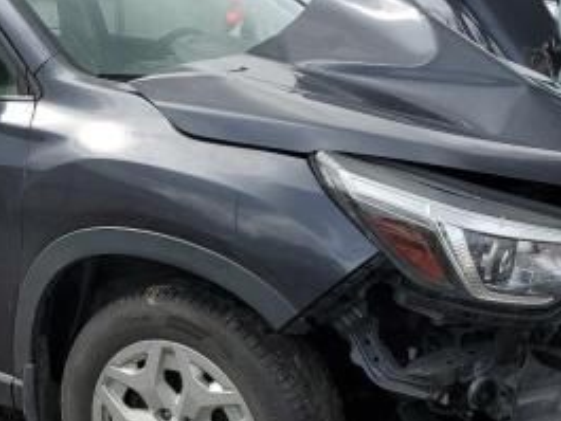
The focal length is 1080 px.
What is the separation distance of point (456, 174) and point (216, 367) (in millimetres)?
725

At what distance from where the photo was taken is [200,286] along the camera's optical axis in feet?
8.90

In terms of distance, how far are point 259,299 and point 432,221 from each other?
0.43 metres

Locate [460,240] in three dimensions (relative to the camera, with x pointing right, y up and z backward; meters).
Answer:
(0.39, -0.06, -2.46)

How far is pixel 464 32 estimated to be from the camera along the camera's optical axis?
3.18 metres

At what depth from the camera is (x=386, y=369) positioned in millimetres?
2523

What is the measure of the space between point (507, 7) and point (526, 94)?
0.82 metres

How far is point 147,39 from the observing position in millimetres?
3287

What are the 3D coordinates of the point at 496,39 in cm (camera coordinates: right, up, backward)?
(65, 52, -342)

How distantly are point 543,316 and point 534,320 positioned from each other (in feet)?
0.07

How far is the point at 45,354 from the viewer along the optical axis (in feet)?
9.77

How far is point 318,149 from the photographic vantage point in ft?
8.41

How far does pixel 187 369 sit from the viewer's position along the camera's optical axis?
2700mm

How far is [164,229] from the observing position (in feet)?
8.66

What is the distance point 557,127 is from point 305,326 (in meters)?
0.82

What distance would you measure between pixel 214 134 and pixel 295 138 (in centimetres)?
20

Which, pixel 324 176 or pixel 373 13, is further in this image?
pixel 373 13

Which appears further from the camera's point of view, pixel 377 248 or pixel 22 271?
pixel 22 271

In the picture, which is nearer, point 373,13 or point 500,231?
point 500,231

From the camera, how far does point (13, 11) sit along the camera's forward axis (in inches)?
118

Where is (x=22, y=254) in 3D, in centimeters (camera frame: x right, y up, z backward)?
(-70, -12, -289)
